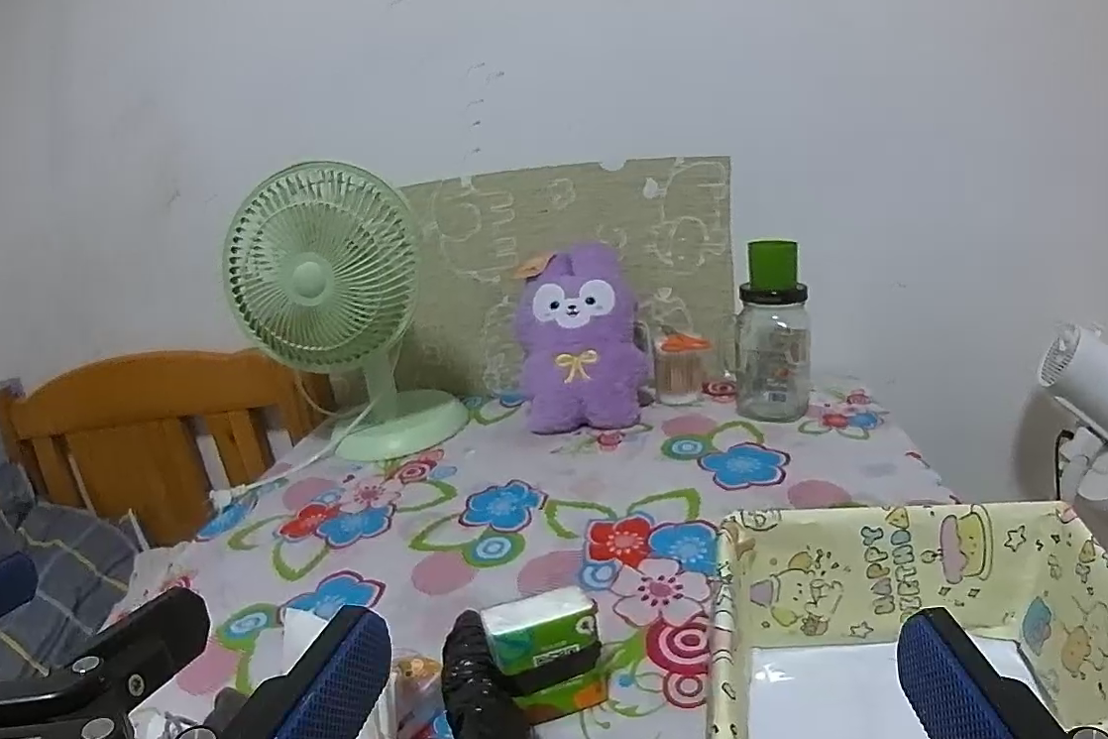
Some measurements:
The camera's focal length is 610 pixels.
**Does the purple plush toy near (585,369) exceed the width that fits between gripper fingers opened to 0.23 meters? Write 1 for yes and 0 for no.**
0

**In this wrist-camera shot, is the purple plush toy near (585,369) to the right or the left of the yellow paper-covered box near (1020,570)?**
Left

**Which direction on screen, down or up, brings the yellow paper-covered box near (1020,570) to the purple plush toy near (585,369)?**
Up

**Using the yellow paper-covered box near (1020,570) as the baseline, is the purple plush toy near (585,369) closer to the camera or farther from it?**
Farther

